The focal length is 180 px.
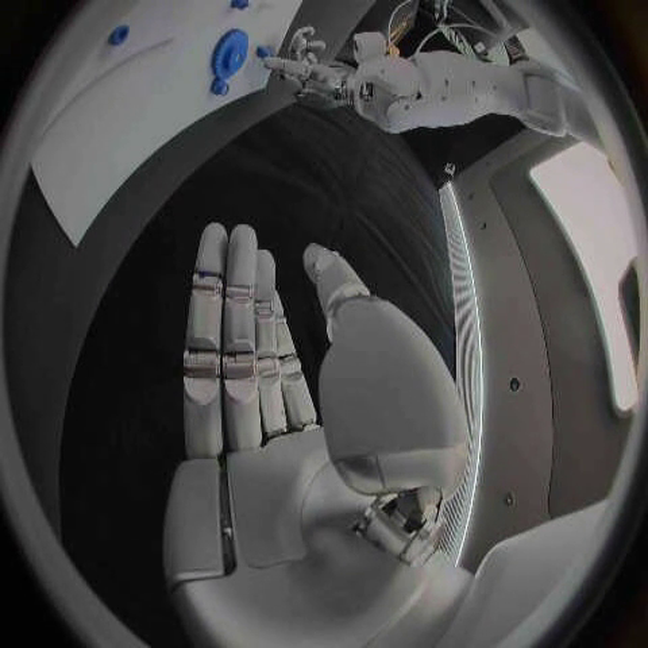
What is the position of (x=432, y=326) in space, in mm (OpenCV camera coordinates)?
(678, 10, 960)

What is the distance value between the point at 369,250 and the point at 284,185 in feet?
1.464

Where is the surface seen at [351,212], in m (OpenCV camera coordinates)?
(0.161, -0.436, 0.819)

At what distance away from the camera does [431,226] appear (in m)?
1.352

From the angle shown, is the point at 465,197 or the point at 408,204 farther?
the point at 465,197

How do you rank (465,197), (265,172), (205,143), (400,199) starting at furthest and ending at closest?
1. (465,197)
2. (400,199)
3. (265,172)
4. (205,143)

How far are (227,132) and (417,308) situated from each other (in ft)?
3.315

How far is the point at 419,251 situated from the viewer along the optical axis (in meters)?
1.085

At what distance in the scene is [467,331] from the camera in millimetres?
1117

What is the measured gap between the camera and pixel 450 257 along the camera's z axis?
4.713ft

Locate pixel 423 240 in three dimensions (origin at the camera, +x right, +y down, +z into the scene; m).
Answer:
(0.775, -0.493, 1.168)

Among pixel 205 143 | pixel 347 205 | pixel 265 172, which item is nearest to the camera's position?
pixel 205 143

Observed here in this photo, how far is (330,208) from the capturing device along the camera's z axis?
747 millimetres

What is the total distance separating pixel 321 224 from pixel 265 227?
0.248 meters

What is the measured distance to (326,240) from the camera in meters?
0.687

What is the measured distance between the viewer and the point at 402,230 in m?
1.041

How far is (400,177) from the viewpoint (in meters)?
1.279

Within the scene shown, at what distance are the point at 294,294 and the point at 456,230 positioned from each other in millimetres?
1987

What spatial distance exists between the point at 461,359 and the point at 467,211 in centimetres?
152.8

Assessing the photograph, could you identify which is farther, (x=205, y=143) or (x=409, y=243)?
(x=409, y=243)

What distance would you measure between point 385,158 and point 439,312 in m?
1.103

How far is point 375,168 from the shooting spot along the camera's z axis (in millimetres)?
1090

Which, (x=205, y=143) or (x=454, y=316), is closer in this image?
(x=205, y=143)
